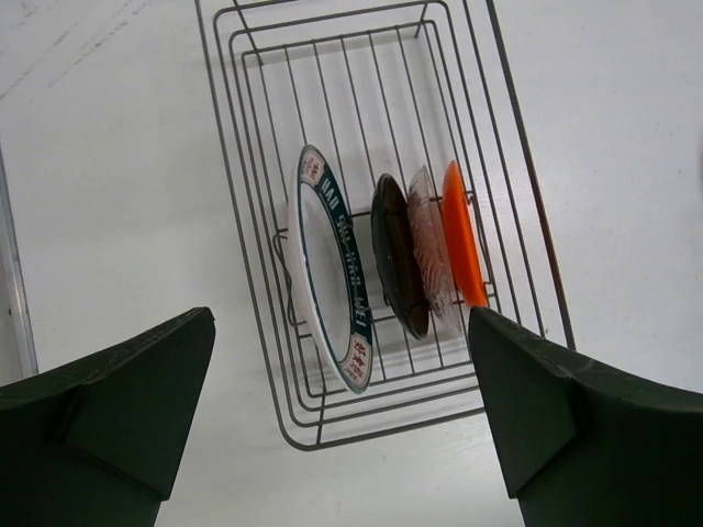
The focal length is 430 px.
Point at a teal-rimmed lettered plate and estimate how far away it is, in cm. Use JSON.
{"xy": [335, 257], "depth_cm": 42.4}
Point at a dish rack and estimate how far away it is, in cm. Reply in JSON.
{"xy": [397, 87], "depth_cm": 47.1}
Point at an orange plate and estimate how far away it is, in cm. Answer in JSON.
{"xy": [455, 209], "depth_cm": 33.2}
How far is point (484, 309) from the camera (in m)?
0.144
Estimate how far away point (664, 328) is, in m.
0.467
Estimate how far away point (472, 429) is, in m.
0.452
